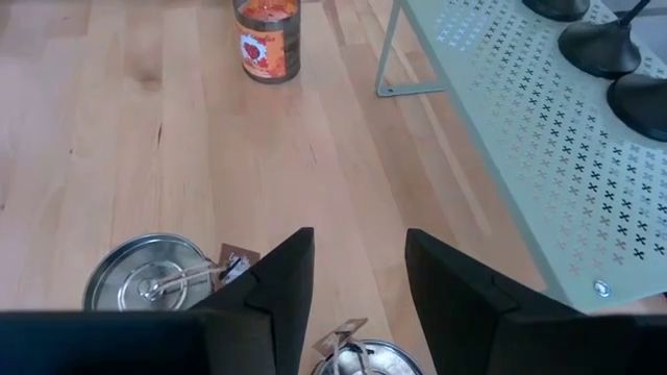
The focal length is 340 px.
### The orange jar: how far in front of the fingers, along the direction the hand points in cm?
approximately 31.6 cm

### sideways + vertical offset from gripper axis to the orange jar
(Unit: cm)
8.1 cm to the left, 7.8 cm up

